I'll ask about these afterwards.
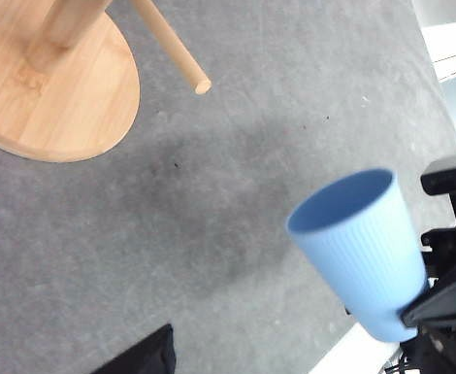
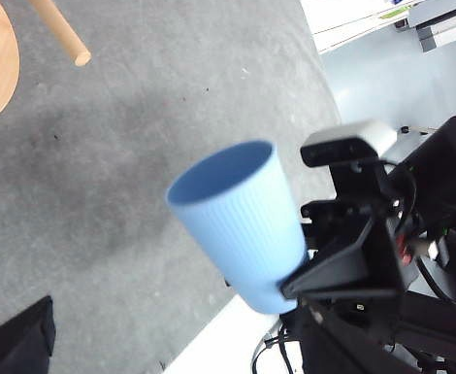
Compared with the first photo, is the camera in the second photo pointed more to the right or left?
right
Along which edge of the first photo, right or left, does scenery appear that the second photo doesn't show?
left
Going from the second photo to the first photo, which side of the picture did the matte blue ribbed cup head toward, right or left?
right
